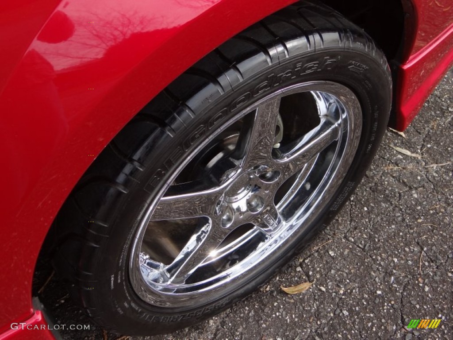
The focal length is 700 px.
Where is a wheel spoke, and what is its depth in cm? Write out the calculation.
Location: (258, 134)
Endpoints: (245, 166), (277, 98)
Size in pixels = sqrt((277 - 245)**2 + (166 - 98)**2) = 75 px
Physical size ~ 12.2 cm
Depth = focal length * physical size / size in pixels = 700 * 12.2 / 75 = 113.9 cm
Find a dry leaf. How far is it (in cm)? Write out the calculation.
Location: (298, 287)
Endpoints: (283, 291), (316, 280)
Size in pixels = sqrt((316 - 283)**2 + (291 - 280)**2) = 35 px
Physical size ~ 6.7 cm
Depth = focal length * physical size / size in pixels = 700 * 6.7 / 35 = 134.0 cm
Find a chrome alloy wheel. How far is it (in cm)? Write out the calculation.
Location: (245, 195)
Endpoints: (142, 297), (352, 92)
Size in pixels = sqrt((352 - 142)**2 + (297 - 92)**2) = 293 px
Physical size ~ 52.0 cm
Depth = focal length * physical size / size in pixels = 700 * 52.0 / 293 = 124.2 cm
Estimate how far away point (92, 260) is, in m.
1.016
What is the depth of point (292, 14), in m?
1.057
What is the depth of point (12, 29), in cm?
81.5
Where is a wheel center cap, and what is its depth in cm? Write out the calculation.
Location: (239, 187)
Endpoints: (227, 200), (252, 175)
Size in pixels = sqrt((252 - 227)**2 + (200 - 175)**2) = 35 px
Physical size ~ 6.0 cm
Depth = focal length * physical size / size in pixels = 700 * 6.0 / 35 = 120.0 cm
